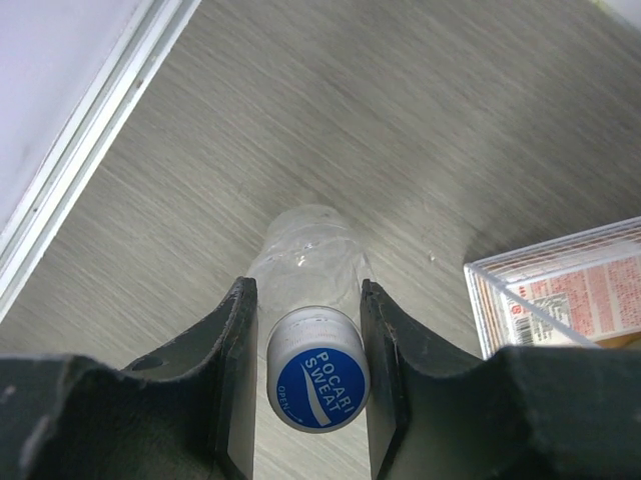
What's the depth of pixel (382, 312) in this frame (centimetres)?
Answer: 11 centimetres, roughly.
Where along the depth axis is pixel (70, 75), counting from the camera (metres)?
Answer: I'd say 0.34 metres.
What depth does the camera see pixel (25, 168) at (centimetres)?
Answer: It's 36 centimetres away.
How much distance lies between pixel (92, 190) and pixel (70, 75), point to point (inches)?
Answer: ~4 inches
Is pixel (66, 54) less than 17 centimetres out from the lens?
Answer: nope
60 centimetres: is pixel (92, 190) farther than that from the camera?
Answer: nope
